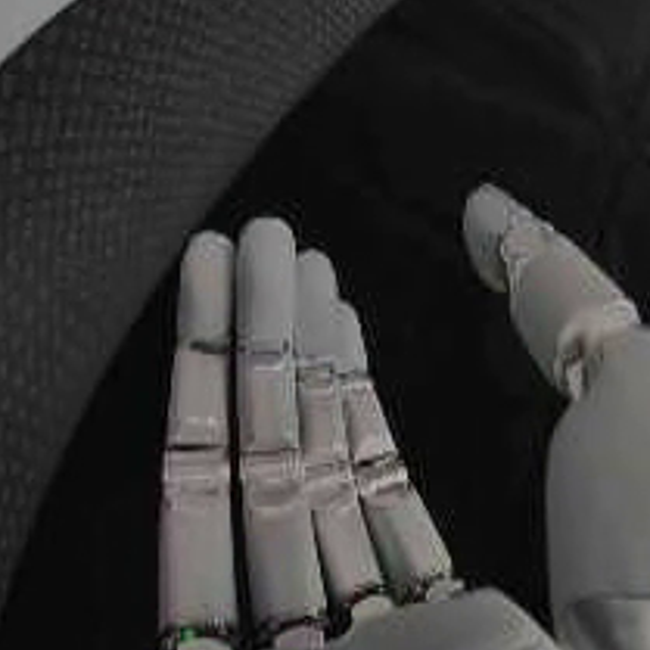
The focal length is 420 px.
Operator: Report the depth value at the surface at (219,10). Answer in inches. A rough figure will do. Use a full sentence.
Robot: In camera coordinates, the surface at (219,10) has a depth of 8in.
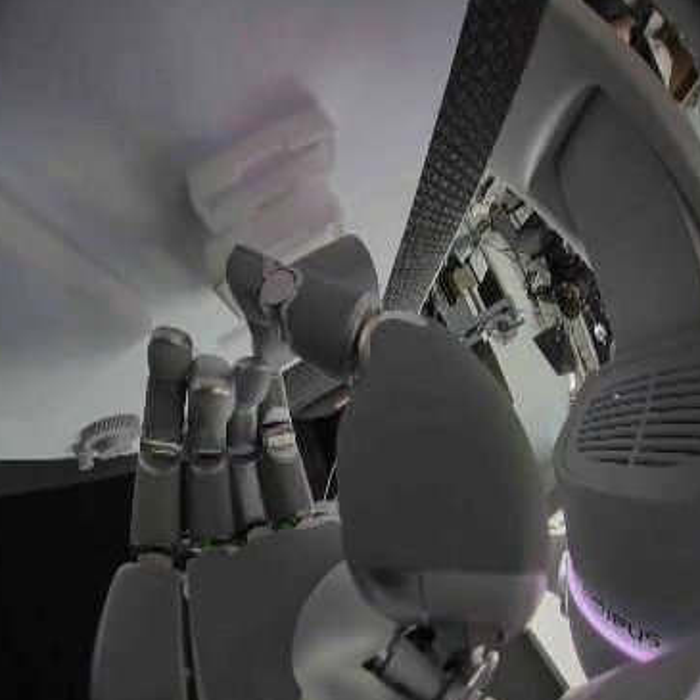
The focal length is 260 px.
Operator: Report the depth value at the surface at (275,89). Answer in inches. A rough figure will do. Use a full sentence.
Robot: In camera coordinates, the surface at (275,89) has a depth of 3in.
